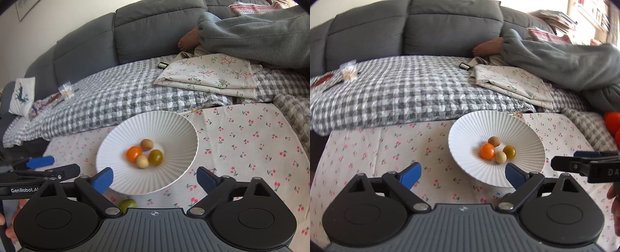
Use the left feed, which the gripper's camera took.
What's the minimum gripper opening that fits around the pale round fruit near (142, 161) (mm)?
~26 mm
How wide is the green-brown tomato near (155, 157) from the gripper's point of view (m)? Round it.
~0.03 m
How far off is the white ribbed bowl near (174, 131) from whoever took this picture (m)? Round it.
~0.31 m
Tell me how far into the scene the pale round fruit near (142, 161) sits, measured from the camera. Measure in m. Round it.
~0.28 m
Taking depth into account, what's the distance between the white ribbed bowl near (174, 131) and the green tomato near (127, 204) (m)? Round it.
~0.18 m
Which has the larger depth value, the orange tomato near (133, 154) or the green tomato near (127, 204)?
The orange tomato
